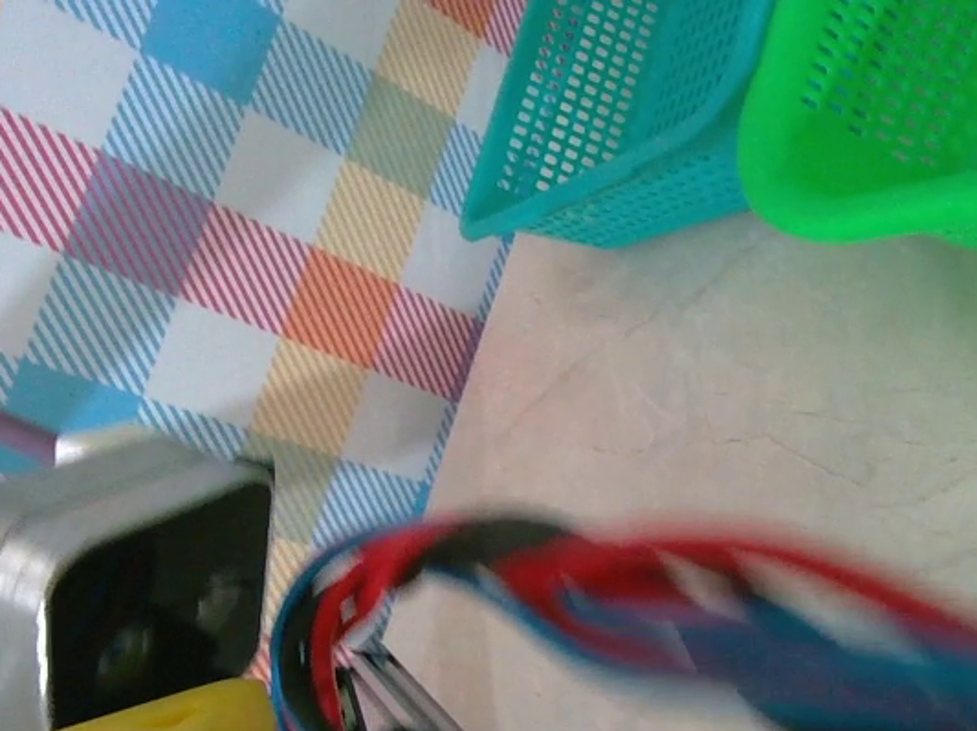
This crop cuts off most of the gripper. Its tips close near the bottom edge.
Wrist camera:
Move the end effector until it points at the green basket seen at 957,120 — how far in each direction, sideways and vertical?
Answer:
17.9 centimetres to the right and 6.2 centimetres up.
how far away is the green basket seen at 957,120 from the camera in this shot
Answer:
29.9 centimetres.
